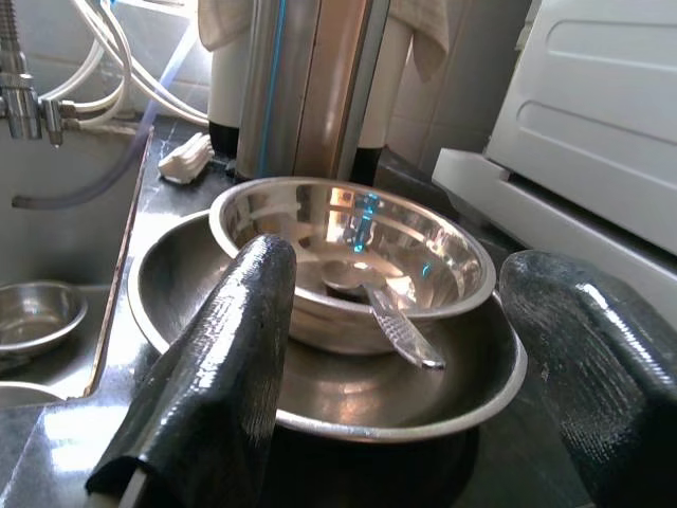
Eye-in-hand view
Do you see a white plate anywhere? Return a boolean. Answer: False
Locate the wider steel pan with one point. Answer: (327, 391)
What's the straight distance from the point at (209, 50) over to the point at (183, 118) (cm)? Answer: 9.3
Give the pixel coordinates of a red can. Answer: No red can in this image
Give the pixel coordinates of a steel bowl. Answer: (353, 260)
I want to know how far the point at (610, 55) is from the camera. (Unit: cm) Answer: 40.1
